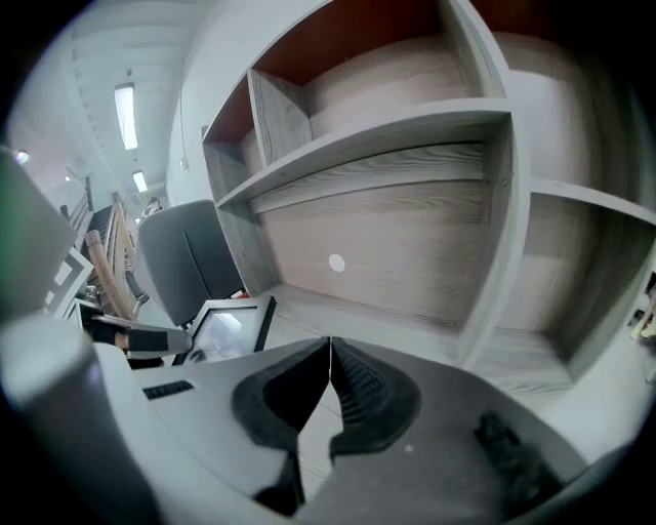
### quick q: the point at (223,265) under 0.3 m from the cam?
no

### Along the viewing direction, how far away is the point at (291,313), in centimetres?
41.7 cm

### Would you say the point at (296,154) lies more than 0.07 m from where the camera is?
yes

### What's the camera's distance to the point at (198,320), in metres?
0.161 m

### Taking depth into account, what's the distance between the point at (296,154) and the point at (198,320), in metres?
0.255 m

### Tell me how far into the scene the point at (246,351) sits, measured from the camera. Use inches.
5.0 in

